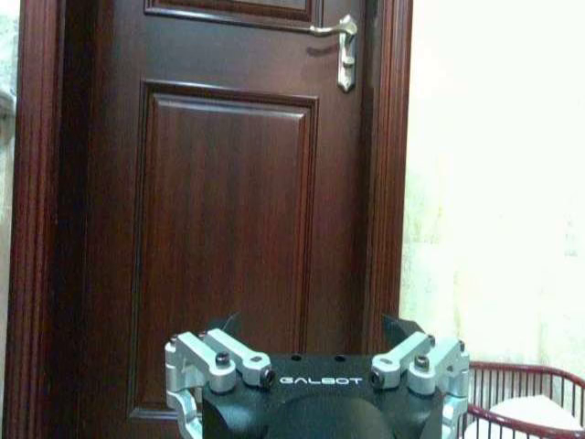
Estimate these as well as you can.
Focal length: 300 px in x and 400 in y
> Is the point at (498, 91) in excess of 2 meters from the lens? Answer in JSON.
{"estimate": false}
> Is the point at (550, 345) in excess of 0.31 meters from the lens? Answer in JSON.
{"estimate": true}
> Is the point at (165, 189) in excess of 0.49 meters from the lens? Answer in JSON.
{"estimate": true}
